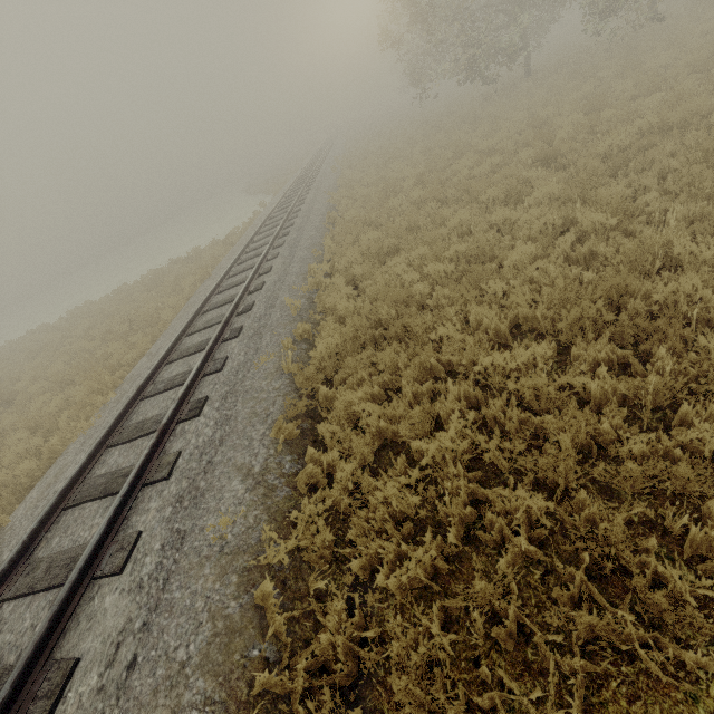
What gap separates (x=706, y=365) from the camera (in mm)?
3338

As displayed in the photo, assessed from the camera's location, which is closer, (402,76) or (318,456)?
(318,456)

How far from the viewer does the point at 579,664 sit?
2.23 meters

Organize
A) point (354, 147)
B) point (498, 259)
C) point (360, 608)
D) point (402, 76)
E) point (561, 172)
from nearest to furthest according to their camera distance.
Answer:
point (360, 608) < point (498, 259) < point (561, 172) < point (354, 147) < point (402, 76)

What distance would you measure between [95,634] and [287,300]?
5.93 metres

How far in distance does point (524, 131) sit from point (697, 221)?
34.4 feet

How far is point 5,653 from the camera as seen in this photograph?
12.5 feet

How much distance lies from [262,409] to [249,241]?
11439 millimetres

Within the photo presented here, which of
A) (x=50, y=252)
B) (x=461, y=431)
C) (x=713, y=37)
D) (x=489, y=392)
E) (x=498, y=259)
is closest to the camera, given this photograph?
(x=461, y=431)

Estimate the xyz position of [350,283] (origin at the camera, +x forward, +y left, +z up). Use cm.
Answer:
(909, 16, 186)

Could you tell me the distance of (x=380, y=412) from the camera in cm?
476

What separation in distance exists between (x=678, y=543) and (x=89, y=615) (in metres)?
5.57

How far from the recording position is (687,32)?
14.1 m

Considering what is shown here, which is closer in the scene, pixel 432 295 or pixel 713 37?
pixel 432 295

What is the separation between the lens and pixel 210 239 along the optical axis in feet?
95.0

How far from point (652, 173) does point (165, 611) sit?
1035 cm

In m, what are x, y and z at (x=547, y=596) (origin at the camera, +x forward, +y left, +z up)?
(2.91, -1.55, -1.95)

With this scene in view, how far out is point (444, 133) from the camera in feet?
61.7

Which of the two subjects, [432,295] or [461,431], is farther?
[432,295]

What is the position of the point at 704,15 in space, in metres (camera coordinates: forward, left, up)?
(15.55, -15.13, 14.89)
